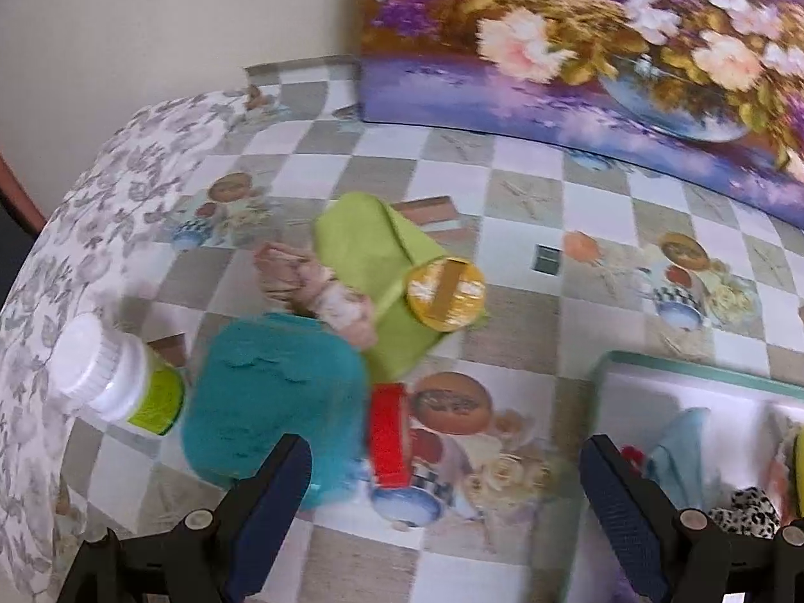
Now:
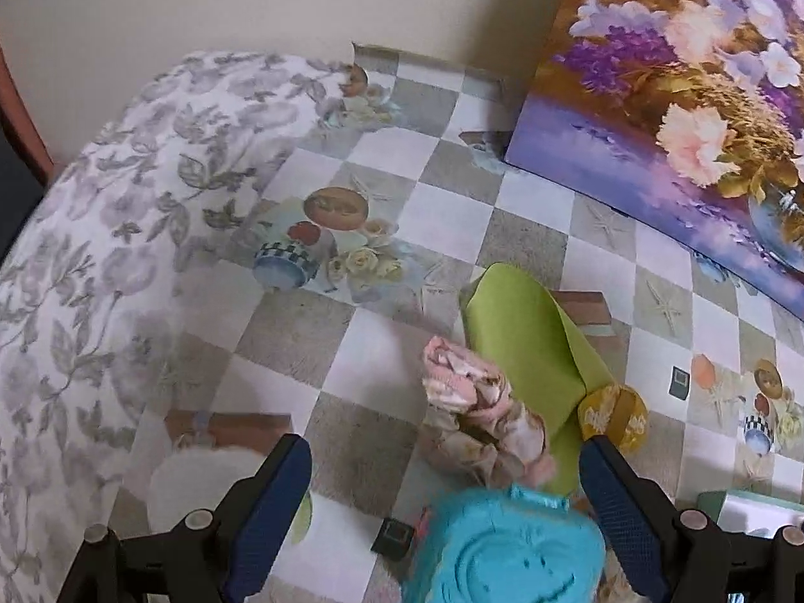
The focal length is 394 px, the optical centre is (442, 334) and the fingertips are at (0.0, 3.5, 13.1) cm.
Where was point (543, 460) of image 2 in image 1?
[360, 327]
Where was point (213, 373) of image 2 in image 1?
[140, 317]
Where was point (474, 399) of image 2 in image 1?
[296, 282]
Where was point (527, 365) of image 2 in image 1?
[367, 263]
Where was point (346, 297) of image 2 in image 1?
[229, 244]
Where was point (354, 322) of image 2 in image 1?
[233, 260]
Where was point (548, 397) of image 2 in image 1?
[382, 284]
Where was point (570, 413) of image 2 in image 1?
[401, 292]
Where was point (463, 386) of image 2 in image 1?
[284, 273]
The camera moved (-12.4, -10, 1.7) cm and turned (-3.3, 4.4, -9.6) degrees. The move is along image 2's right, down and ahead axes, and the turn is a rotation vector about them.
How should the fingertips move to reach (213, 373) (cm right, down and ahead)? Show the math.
Same point in image 1: (140, 317)
Lens distortion: too large to triangulate
Depth by eye ≈ 22.8 cm
Right of the camera ≈ -15.2 cm
Down from the camera ≈ 2.6 cm
Offset = (right, down, depth) - fingertips = (-15.2, 2.6, 22.8) - (0.0, 3.5, 13.1) = (-15.2, -0.9, 9.7) cm
Is that point where the fingertips would close? no
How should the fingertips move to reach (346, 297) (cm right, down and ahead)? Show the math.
Same point in image 1: (229, 244)
Lens distortion: too large to triangulate
Depth by eye ≈ 26.2 cm
Right of the camera ≈ -6.6 cm
Down from the camera ≈ -2.5 cm
Offset = (right, down, depth) - fingertips = (-6.6, -2.5, 26.2) - (0.0, 3.5, 13.1) = (-6.6, -6.0, 13.1) cm
Is that point where the fingertips would close? no
